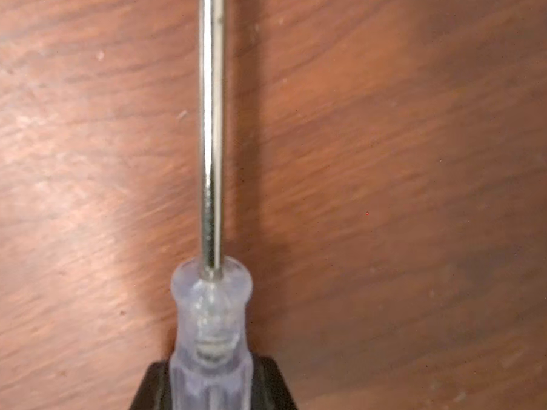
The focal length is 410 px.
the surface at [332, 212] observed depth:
9.0 cm.
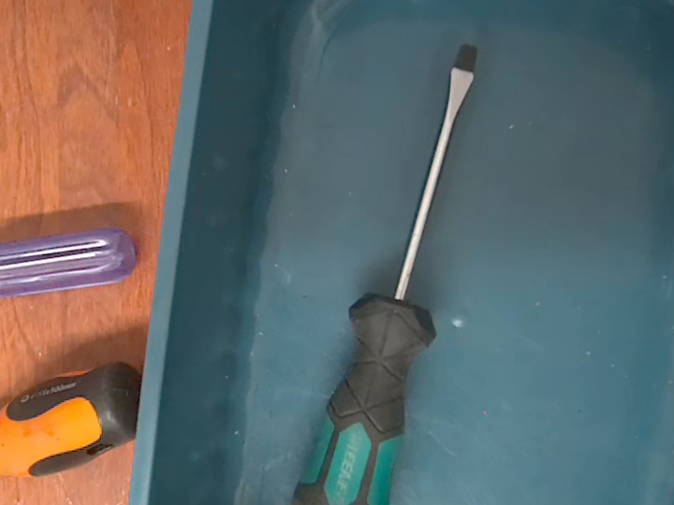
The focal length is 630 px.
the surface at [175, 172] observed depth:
16.0 cm.
